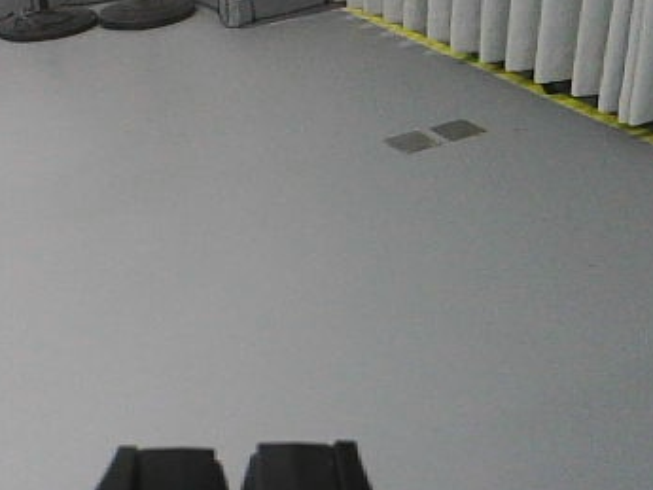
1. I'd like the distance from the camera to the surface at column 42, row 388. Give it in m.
1.599 m.
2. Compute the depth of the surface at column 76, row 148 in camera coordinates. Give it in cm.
It's about 256.7 cm away.
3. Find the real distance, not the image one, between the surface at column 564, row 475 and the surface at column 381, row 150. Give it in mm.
Around 1219 mm.
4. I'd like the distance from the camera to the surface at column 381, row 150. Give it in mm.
I'd say 2442 mm.
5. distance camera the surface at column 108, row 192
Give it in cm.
I'd say 229.9 cm.
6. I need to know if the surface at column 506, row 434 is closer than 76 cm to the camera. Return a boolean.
false
